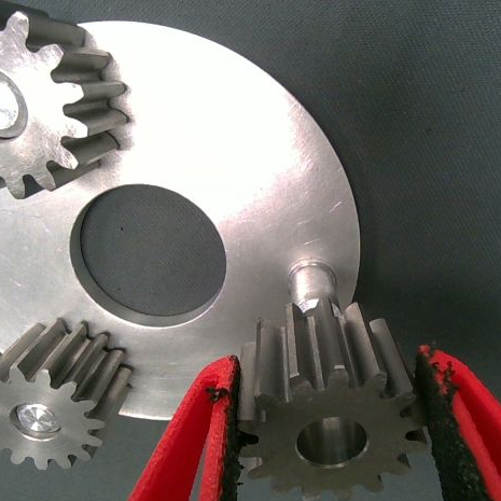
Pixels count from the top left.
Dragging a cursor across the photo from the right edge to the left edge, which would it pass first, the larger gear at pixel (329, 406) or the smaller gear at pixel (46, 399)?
the larger gear
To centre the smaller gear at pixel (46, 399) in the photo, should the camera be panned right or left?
left
